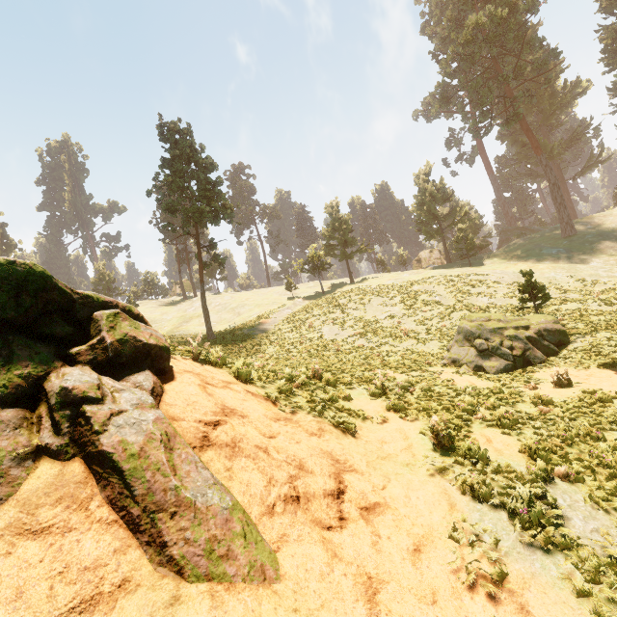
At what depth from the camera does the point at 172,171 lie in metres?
34.1

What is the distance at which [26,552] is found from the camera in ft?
12.2

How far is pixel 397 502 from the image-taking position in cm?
636

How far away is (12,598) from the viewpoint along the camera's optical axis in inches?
132

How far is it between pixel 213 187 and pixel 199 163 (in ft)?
9.13

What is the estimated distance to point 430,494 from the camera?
21.6 ft

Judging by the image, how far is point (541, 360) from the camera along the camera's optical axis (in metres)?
14.7

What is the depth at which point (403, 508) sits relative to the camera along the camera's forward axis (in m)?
6.21

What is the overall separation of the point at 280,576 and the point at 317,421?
410cm

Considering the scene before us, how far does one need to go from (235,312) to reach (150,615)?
42035 mm

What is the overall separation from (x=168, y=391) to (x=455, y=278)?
33.9 metres

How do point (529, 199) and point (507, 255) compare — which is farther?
point (529, 199)

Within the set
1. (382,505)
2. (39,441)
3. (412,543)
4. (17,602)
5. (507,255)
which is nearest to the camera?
(17,602)

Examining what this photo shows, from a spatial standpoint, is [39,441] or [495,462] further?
[495,462]

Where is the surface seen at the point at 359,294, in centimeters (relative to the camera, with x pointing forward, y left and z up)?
(3509, -576, 159)

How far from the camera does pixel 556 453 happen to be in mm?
7703

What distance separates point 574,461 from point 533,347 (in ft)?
29.4

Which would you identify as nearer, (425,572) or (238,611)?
(238,611)

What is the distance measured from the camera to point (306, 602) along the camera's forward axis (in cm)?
408

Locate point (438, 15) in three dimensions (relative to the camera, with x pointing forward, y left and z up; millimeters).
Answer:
(59000, -24798, 55958)

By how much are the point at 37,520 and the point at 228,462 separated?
106 inches

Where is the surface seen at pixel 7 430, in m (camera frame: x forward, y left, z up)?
(4.51, 4.41, -1.78)

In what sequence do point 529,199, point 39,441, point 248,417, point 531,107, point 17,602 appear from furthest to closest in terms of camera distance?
point 529,199 → point 531,107 → point 248,417 → point 39,441 → point 17,602
